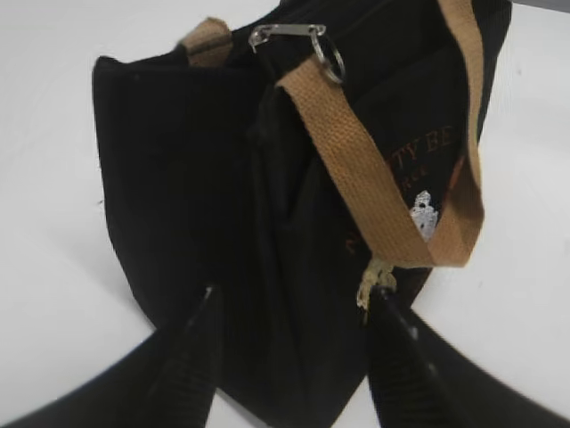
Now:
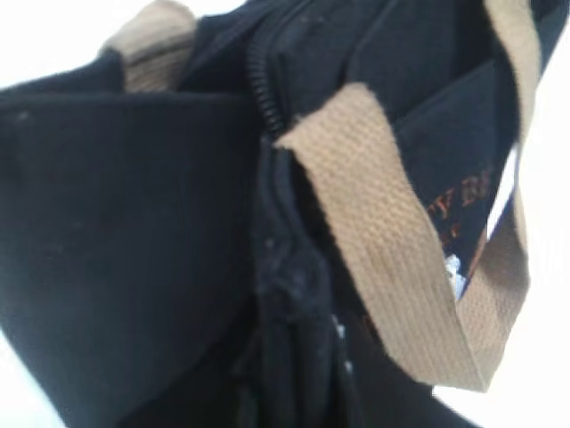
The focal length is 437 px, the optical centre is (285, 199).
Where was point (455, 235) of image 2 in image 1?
[424, 174]
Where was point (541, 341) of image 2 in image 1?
[515, 273]
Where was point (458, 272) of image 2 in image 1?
[429, 204]
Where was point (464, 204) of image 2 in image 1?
[429, 150]
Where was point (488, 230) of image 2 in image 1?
[454, 176]
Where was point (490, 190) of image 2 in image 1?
[449, 141]
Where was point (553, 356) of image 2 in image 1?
[523, 284]
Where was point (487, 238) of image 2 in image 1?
[454, 182]
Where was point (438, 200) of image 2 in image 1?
[407, 145]
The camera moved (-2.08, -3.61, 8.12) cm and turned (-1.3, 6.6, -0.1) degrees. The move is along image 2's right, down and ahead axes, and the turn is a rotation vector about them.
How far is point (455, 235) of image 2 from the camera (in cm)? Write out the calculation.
In image 1: (424, 174)
Lens distortion: small
Without the rotation = (424, 174) rotated by (1.3, -6.6, 0.1) degrees = (371, 165)
Disparity in x = 371 - 455 = -84 px
Pixels from centre = 371 - 285 = 86 px
Depth = (focal length * move right - pixels from centre * move ahead) / disparity = (437 * (-2.08) - 86 * 8.12) / (-84) = (-908.96 - 698.32) / (-84) = -1607.28 / (-84) = 19.1 cm
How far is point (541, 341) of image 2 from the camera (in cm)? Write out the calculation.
In image 1: (515, 273)
Lens distortion: small
Without the rotation = (515, 273) rotated by (1.3, -6.6, 0.1) degrees = (453, 260)
Disparity in x = 453 - 541 = -88 px
Pixels from centre = 453 - 285 = 168 px
Depth = (focal length * move right - pixels from centre * move ahead) / disparity = (437 * (-2.08) - 168 * 8.12) / (-88) = (-908.96 - 1364.16) / (-88) = -2273.12 / (-88) = 25.8 cm
